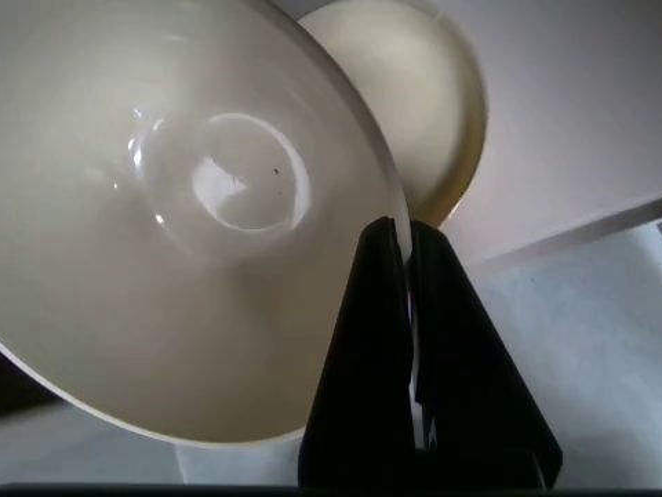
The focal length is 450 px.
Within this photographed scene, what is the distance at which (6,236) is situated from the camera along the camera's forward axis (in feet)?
0.523

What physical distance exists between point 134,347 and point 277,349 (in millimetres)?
51

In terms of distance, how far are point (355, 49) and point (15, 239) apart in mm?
167

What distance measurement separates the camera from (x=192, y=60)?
15.3cm

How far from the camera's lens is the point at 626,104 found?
174 millimetres

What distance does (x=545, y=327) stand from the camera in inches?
20.74

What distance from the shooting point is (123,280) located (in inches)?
7.05

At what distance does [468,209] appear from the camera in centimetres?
20.2

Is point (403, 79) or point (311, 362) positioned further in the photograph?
point (403, 79)

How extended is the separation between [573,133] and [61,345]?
0.209m

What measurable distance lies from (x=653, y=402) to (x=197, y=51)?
56.9cm

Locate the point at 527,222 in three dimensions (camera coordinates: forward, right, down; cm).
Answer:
(19.0, 8.5, -1.1)

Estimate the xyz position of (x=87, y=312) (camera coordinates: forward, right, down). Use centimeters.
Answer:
(16.9, -8.6, 2.3)

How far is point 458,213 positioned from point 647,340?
1.382 ft

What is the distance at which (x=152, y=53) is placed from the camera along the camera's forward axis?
0.502 ft

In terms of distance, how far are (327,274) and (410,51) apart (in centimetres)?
12.2

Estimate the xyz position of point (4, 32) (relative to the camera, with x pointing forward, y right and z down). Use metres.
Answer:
(0.139, -0.094, -0.063)

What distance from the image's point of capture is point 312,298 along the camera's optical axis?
0.548 ft

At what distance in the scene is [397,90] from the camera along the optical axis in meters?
0.218

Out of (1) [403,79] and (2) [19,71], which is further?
(1) [403,79]
